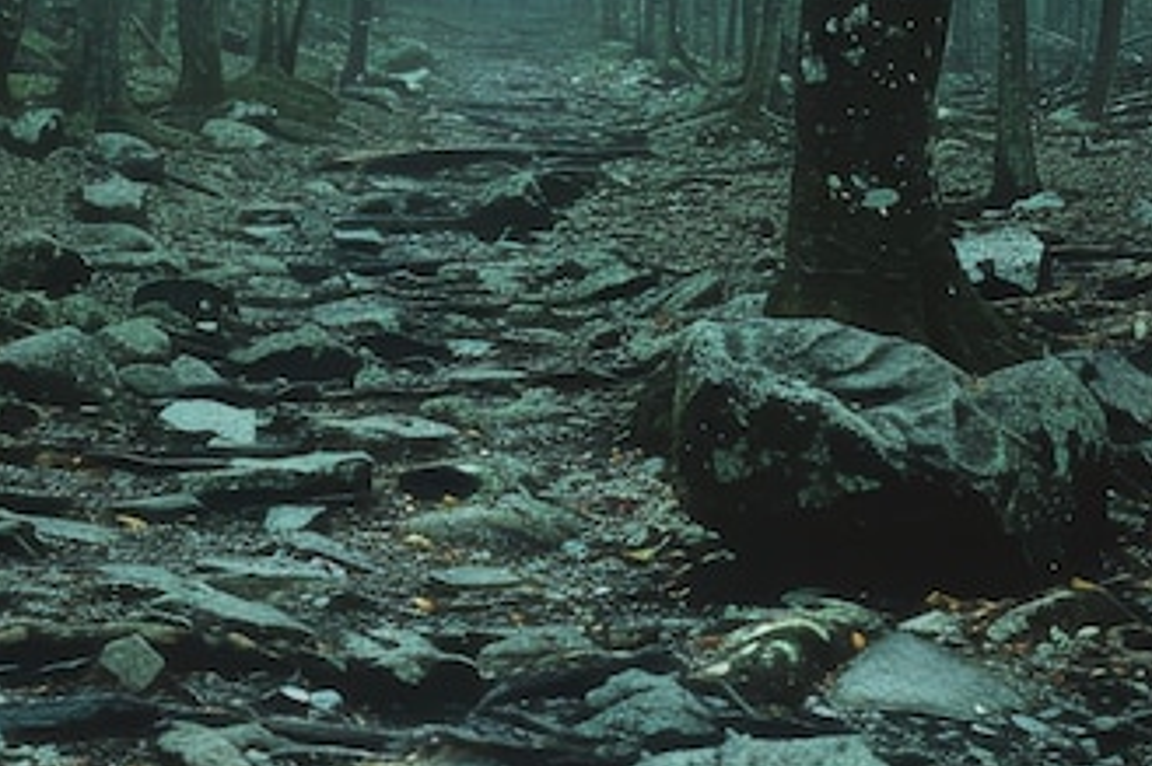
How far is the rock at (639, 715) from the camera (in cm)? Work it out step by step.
Opposite edges: (578, 720), (722, 740)
True size ≈ 38.0 cm
Size in pixels = sqrt((722 - 578)^2 + (740 - 720)^2) = 145 px
Focal length ≈ 1980 px
Depth = focal length * true size / size in pixels = 1980 * 38.0 / 145 = 518.9 cm
